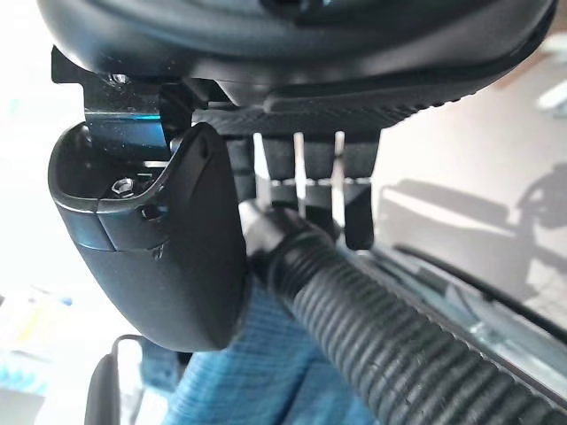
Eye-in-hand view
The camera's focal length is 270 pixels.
Input: Is pixel (200, 237) at less than 90 mm from the camera?
Output: yes
Input: Looking at this photo, would you say pixel (320, 41) is nearer to the camera than pixel (340, 174)?
Output: yes
Input: How far is pixel (353, 113) from me, looking through this camera?
Output: 77 mm
